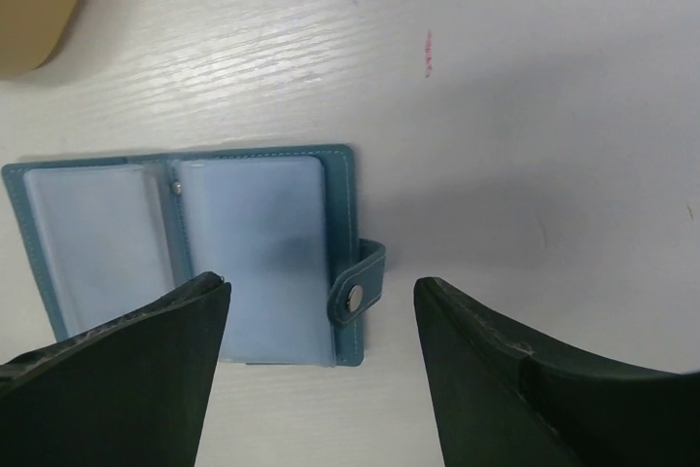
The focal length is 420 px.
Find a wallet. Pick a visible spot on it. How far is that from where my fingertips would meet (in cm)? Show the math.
Where the fingertips would meet: pixel (320, 283), depth ~ 14.9 cm
Wallet: pixel (137, 221), depth ~ 18.7 cm
Ahead = object depth - fingertip depth = 18.7 - 14.9 = 3.8 cm
Right of the fingertips ~ -8.3 cm
Down from the fingertips ~ -2.3 cm
Straight-line distance = sqrt(ahead**2 + right**2 + down**2) = sqrt(3.8**2 + (-8.3)**2 + (-2.3)**2) = 9.4 cm
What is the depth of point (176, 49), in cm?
17.3
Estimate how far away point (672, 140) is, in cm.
16.6
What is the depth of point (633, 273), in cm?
18.4
